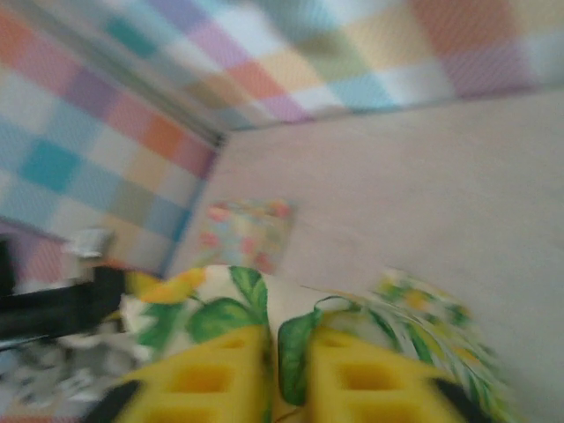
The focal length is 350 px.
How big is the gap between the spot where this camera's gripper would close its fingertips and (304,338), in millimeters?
9

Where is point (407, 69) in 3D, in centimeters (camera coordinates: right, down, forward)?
(17.0, -18.9, 45.2)

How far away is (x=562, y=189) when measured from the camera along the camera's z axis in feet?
1.120

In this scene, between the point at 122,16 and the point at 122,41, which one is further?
the point at 122,41

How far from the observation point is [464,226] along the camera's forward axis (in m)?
0.391

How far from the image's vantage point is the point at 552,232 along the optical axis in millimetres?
333

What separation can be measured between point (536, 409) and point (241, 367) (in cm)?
34.5

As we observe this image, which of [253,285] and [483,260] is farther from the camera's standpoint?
[483,260]

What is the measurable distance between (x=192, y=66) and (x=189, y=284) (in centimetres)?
61.7

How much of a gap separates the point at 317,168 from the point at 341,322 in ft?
1.671

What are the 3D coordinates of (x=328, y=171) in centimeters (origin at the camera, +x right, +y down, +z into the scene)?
(8.4, -6.9, 57.6)

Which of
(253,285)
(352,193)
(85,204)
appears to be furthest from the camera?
(85,204)

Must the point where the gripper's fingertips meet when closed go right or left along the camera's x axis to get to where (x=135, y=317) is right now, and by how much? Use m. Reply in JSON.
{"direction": "left", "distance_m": 0.054}

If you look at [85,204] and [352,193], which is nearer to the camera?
[352,193]

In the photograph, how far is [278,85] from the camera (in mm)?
601

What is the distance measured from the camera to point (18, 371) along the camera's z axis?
0.617m

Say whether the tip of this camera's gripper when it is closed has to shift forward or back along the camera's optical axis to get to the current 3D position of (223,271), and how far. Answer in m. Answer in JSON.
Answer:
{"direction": "forward", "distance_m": 0.027}

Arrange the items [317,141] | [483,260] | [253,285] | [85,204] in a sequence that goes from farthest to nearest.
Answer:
1. [85,204]
2. [317,141]
3. [483,260]
4. [253,285]

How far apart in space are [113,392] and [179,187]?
0.847 meters

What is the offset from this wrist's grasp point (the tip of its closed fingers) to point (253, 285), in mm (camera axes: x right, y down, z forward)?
(-9, -12, 19)

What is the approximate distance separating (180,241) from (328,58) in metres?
0.589

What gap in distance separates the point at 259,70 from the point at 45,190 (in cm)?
48.2

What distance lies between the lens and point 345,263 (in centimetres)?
47.9

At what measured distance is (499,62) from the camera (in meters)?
0.390

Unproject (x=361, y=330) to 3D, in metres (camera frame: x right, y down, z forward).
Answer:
(0.025, 0.035, 0.102)

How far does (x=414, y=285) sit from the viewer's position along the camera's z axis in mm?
402

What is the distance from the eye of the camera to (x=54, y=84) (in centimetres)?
67.3
